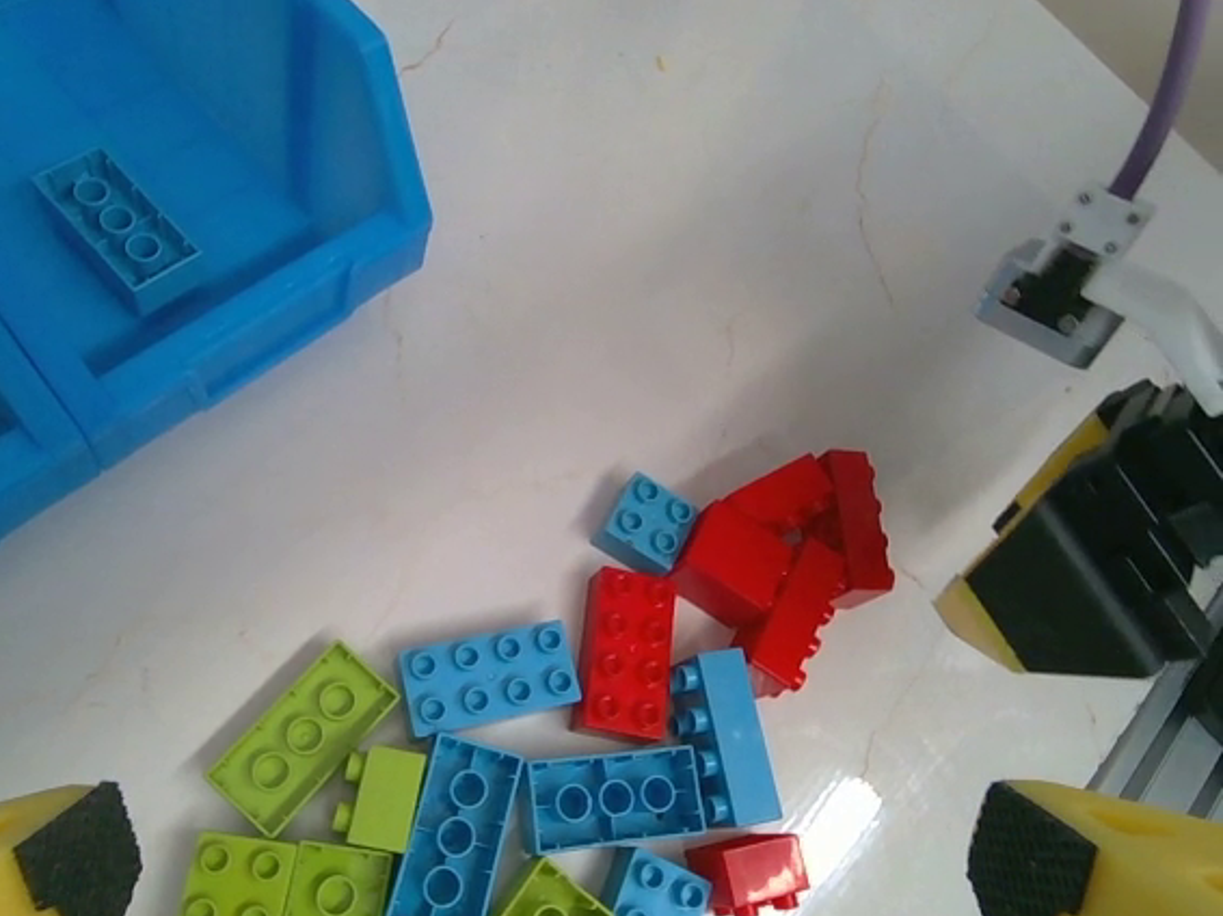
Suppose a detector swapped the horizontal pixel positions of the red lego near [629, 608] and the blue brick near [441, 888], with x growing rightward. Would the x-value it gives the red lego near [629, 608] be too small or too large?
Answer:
too small
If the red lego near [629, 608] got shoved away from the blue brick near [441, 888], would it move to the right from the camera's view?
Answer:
yes
